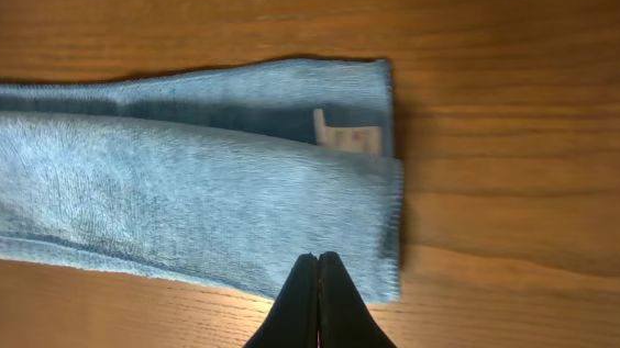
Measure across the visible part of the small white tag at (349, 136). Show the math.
Physical size ≈ 3.2 cm
Edges: (315, 125), (380, 146)
Size in the image = √((380 - 315)² + (146 - 125)²) = 68 px
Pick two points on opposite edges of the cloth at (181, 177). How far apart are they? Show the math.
Physical size ≈ 11.3 cm
Edges: (180, 280), (184, 74)
Size in the image = √((184 - 180)² + (280 - 74)²) = 206 px
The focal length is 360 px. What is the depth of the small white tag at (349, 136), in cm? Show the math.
Distance from the camera = focal length × physical size / size in the image = 360 × 3.2 / 68 = 16.9 cm
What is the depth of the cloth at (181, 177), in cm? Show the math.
Distance from the camera = focal length × physical size / size in the image = 360 × 11.3 / 206 = 19.7 cm
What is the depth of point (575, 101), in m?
0.147
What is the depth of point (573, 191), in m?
0.154
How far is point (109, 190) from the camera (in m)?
0.195
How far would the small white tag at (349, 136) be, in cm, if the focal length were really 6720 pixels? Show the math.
Distance from the camera = focal length × physical size / size in the image = 6720 × 3.2 / 68 = 316.2 cm
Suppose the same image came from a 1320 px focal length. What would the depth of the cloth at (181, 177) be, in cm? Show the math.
Distance from the camera = focal length × physical size / size in the image = 1320 × 11.3 / 206 = 72.4 cm
